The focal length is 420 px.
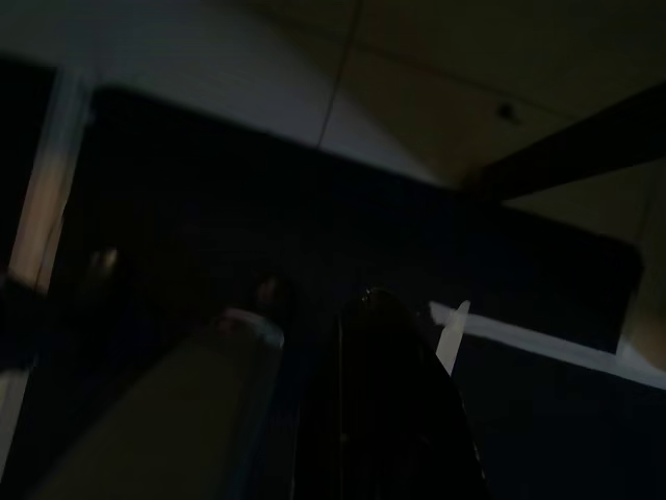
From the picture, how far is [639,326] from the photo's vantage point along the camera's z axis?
67.7cm

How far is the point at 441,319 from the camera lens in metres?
0.646

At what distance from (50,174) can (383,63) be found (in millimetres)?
523

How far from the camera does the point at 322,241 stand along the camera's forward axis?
0.635 meters

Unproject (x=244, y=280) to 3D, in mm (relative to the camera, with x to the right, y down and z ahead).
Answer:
(-133, 57, 622)

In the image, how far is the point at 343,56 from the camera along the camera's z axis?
2.154 feet

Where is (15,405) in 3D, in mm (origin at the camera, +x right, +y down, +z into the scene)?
(-455, 234, 597)

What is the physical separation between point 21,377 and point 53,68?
1.464 ft

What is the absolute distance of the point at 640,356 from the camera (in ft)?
2.216

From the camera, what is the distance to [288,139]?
25.22 inches

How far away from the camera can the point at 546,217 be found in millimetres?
667

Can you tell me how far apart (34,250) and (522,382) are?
2.478ft

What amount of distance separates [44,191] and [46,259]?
0.324 feet

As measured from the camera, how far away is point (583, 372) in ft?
2.184

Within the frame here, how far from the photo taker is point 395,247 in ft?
2.112

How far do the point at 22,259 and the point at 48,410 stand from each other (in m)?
0.219

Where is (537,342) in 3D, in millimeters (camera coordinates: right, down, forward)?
(320, 158, 660)

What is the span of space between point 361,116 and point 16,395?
648 millimetres
